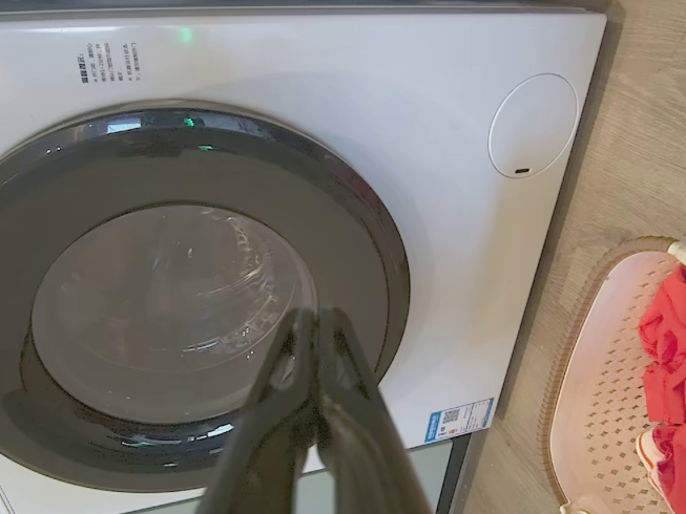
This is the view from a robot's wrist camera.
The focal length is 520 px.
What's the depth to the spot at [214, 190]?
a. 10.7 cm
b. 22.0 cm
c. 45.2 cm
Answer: c
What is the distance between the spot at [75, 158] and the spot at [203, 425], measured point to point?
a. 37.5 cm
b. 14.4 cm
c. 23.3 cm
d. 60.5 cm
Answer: a
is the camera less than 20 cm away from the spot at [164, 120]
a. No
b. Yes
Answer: a
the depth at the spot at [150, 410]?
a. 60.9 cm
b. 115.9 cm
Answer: a
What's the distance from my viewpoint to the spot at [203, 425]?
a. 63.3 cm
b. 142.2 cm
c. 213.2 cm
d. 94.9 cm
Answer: a
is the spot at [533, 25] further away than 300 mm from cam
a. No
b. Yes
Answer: b
